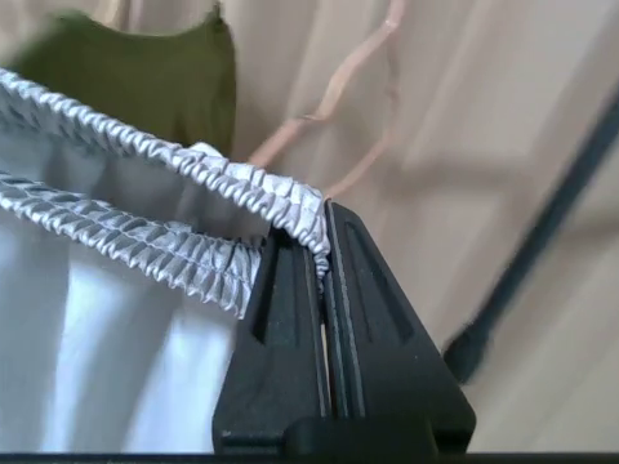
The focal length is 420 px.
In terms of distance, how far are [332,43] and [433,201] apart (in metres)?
0.269

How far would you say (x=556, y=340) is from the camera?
2.196 feet

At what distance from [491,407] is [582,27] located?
60.1cm

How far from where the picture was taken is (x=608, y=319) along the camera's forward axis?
2.097 ft

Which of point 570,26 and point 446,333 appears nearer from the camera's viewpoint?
point 570,26

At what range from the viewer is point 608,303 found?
63.0 centimetres

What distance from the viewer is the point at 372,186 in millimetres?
636

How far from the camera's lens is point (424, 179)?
617mm

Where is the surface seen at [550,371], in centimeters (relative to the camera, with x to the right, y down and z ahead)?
(39.1, 22.8, 69.2)

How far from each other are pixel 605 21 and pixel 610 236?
0.920 feet

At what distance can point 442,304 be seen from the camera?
68.5cm

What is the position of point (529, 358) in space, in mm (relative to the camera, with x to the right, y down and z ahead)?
(357, 207, 691)

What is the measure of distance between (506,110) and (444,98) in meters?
0.081

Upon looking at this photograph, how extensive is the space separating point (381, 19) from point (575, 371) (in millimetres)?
618

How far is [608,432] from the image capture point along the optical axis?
71.3 centimetres

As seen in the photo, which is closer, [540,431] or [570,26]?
[570,26]

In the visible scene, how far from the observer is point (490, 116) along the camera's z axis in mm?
570

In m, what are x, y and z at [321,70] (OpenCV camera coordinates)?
(0.017, -0.228, 0.587)

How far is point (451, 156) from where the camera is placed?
1.966ft

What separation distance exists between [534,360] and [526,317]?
82mm
